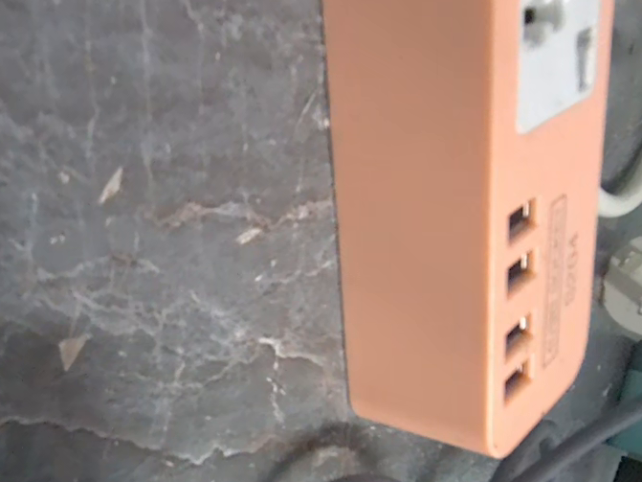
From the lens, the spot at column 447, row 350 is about 14.0 cm away.
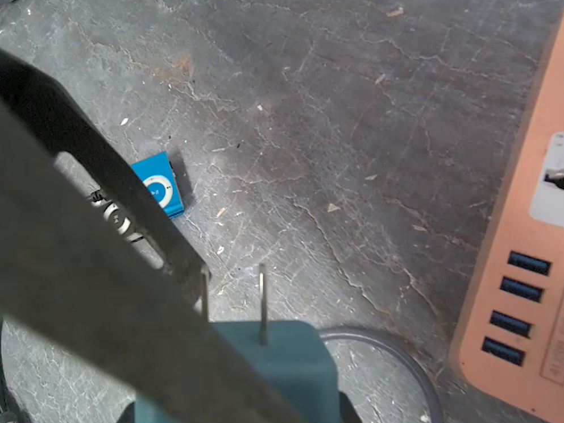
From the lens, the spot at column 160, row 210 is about 12.1 cm away.
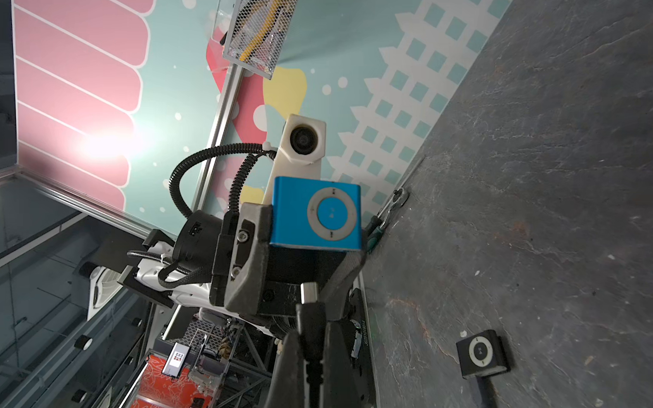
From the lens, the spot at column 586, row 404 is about 17.3 cm away.
